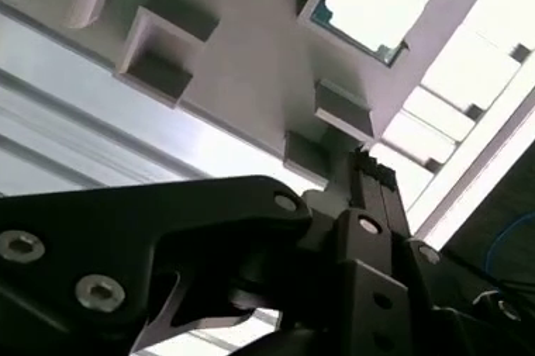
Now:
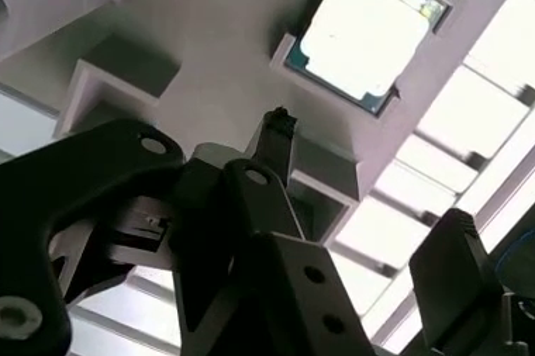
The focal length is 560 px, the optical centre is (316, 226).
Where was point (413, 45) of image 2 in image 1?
[421, 4]
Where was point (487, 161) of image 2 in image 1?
[484, 112]
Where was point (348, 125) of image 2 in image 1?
[363, 75]
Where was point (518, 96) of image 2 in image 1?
[511, 54]
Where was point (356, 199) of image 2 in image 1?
[371, 136]
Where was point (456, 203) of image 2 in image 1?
[456, 151]
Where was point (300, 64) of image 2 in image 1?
[324, 18]
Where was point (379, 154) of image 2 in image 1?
[389, 103]
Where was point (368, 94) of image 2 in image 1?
[382, 47]
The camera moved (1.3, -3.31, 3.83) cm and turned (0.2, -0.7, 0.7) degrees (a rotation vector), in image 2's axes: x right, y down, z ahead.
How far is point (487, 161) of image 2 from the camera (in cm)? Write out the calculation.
In image 1: (484, 112)
Lens distortion: small
Corrected for the turn = (484, 112) rotated by (-0.2, 0.7, -0.7) degrees = (490, 112)
Disparity in y = 112 − 161 = -49 px
Pixels from centre = 112 − 226 = -114 px
Depth = (focal length × move down − pixels from centre × move ahead) ÷ disparity = (560 × (-3.31) − (-114) × 3.83) ÷ (-49) = (-1853.6 − (-436.62)) ÷ (-49) = -1416.98 ÷ (-49) = 28.9 cm
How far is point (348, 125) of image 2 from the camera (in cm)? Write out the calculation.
In image 1: (363, 75)
Lens distortion: small
Corrected for the turn = (363, 75) rotated by (-0.2, 0.7, -0.7) degrees = (368, 76)
Disparity in y = 76 − 125 = -49 px
Pixels from centre = 76 − 226 = -150 px
Depth = (focal length × move down − pixels from centre × move ahead) ÷ disparity = (560 × (-3.31) − (-150) × 3.83) ÷ (-49) = (-1853.6 − (-574.5)) ÷ (-49) = -1279.1 ÷ (-49) = 26.1 cm
